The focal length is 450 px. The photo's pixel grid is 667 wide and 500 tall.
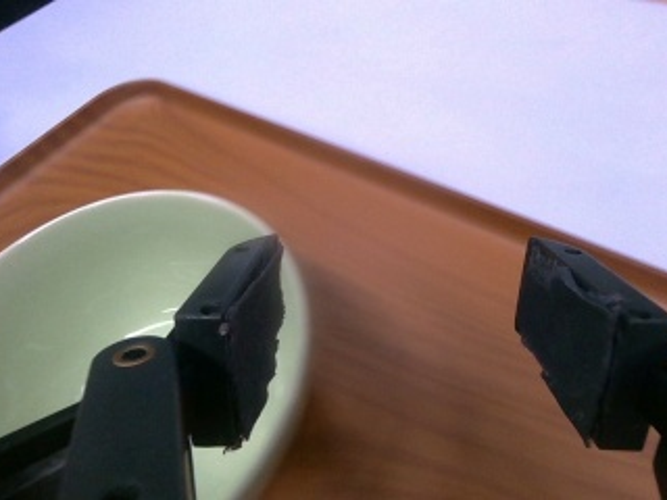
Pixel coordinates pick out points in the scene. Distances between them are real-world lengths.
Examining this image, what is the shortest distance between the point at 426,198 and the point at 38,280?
0.167m

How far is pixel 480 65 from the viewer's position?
0.940 feet

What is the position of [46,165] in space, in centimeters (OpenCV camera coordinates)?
(-17.6, -5.2, 28.6)

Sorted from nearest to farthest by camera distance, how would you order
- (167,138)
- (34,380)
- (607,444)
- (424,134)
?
(607,444) < (34,380) < (424,134) < (167,138)

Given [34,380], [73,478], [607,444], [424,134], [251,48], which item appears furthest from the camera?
[251,48]

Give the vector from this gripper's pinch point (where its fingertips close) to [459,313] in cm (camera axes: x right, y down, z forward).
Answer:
(3.9, 2.1, 7.8)

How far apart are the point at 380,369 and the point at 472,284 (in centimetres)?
5.5

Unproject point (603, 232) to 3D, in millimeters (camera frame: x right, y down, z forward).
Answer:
(125, -8, 203)

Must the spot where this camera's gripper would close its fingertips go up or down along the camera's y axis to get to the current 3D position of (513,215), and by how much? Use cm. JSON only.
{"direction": "up", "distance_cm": 2.2}

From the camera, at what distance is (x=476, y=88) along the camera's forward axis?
0.274 m

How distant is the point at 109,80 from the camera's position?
0.340 metres

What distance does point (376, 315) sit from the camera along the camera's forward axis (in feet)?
0.641

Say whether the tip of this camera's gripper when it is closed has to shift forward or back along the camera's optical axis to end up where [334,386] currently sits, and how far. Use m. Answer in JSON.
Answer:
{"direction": "forward", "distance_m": 0.069}

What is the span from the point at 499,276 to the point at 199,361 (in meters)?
0.156

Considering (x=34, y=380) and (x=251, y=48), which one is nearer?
(x=34, y=380)

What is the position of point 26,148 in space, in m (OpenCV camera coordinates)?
(-0.187, -0.062, 0.283)

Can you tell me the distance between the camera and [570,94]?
25.9 cm

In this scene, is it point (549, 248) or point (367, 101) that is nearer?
point (549, 248)

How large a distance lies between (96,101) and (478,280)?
0.878 feet

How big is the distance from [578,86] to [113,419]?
0.962 feet

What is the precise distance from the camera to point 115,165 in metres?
0.279

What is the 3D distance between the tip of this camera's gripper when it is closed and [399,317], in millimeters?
86

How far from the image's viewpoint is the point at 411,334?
0.188 metres

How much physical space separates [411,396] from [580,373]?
4.06 inches

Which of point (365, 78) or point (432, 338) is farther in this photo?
point (365, 78)

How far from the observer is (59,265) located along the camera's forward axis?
174 mm

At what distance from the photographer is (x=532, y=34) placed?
29.8 cm
